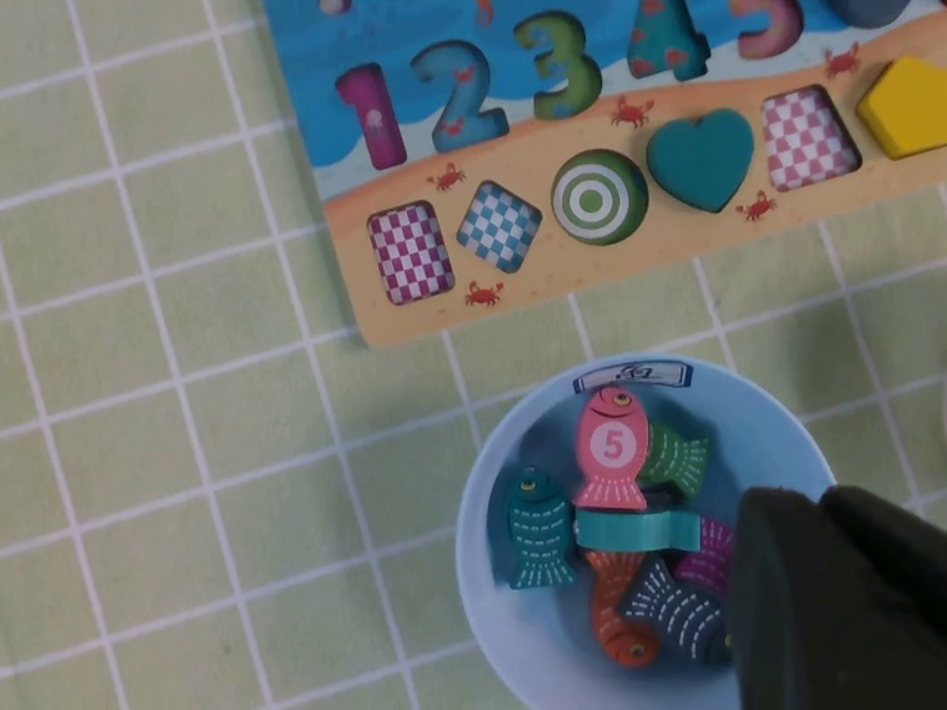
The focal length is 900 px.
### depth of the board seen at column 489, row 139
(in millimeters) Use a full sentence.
The depth of the board seen at column 489, row 139 is 336 mm.

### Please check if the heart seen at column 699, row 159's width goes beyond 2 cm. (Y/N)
Y

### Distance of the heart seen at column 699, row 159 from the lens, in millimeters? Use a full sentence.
The heart seen at column 699, row 159 is at a depth of 332 mm.

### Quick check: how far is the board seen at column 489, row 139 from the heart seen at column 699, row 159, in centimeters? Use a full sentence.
The direct distance between the board seen at column 489, row 139 and the heart seen at column 699, row 159 works out to 7.8 cm.

